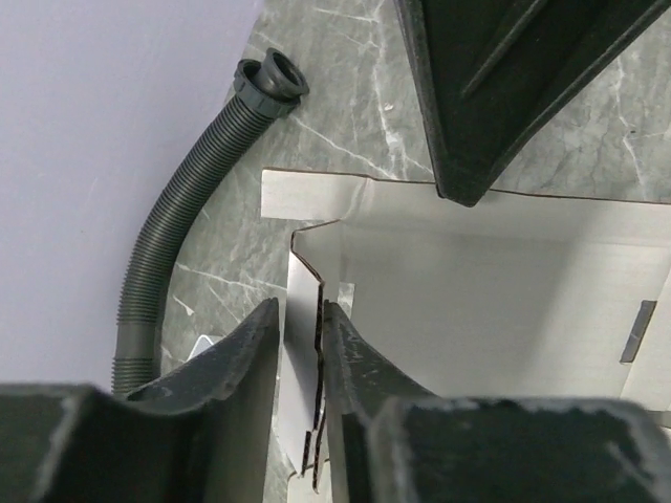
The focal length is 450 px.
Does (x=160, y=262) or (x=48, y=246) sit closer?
(x=48, y=246)

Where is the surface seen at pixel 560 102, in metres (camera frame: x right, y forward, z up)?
(0.060, 0.123, 0.040)

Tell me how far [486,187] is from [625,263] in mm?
69

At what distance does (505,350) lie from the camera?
179 millimetres

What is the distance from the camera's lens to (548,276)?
167 millimetres

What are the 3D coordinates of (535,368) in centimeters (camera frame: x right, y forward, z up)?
(8.0, 18.3, -4.7)

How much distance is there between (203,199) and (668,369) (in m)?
0.460

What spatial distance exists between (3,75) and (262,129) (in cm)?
24.4

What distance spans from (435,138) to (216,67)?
495 mm

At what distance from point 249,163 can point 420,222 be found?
0.378 m

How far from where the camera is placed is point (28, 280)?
18.54 inches

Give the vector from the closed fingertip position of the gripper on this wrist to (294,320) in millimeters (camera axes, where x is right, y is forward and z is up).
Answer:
(-1, -17, -2)

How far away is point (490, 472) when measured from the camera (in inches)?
1.22

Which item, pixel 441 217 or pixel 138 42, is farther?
pixel 138 42

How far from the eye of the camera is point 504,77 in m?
0.120

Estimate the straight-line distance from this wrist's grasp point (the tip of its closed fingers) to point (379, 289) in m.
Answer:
0.031

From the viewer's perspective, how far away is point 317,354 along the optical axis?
124 mm

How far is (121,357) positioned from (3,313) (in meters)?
0.128

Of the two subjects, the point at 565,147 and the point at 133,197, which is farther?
the point at 133,197

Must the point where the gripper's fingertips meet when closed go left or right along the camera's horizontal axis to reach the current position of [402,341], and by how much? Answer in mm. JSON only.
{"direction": "right", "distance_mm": 36}

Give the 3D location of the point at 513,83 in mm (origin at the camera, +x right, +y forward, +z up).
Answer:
(47, 121, 44)

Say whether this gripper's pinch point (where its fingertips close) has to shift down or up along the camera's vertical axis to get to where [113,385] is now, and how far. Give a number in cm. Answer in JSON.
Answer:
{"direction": "down", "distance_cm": 13.0}

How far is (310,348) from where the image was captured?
12.6 cm

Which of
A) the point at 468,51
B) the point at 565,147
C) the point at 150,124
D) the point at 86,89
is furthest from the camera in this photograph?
the point at 150,124

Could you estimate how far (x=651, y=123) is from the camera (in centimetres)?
27.2

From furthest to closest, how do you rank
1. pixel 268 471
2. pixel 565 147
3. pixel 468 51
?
pixel 268 471 → pixel 565 147 → pixel 468 51

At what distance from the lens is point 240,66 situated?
44.5 cm
